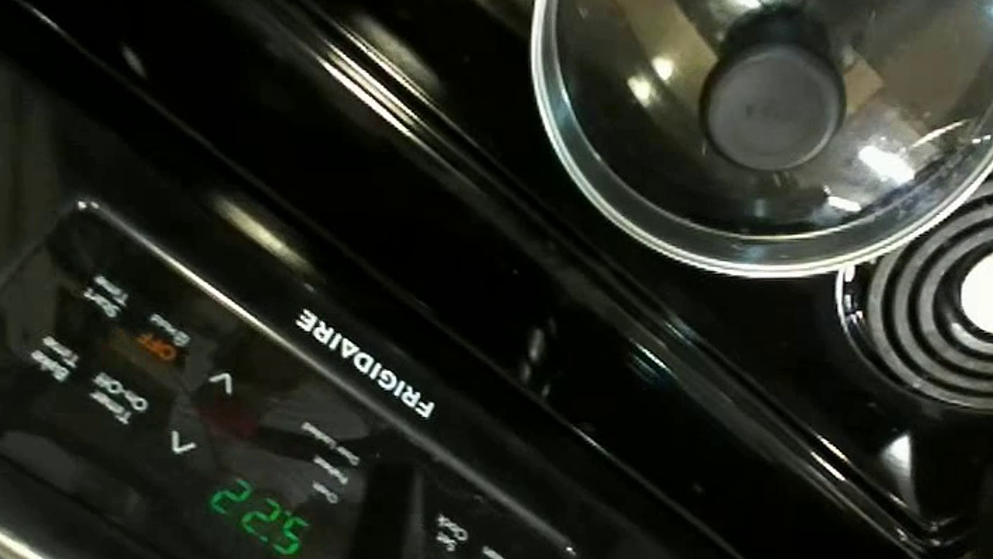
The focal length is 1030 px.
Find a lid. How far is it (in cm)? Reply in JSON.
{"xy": [790, 38], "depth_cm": 38.3}
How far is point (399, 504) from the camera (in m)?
0.141
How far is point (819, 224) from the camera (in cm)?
49.8
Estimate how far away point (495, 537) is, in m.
0.400
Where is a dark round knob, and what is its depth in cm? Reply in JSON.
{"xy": [770, 108], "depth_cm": 38.7}
